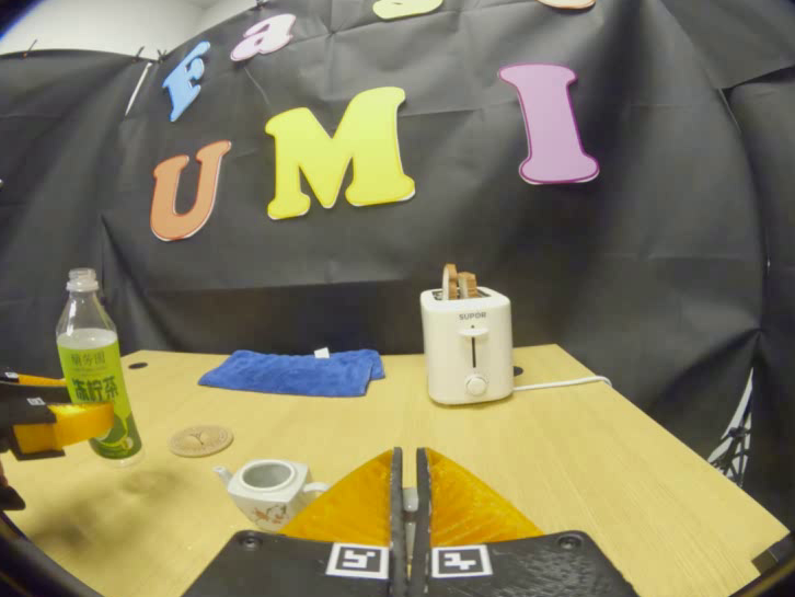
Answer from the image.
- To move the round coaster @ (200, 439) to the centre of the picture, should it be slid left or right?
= right
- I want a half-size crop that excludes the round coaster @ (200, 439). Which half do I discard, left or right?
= left
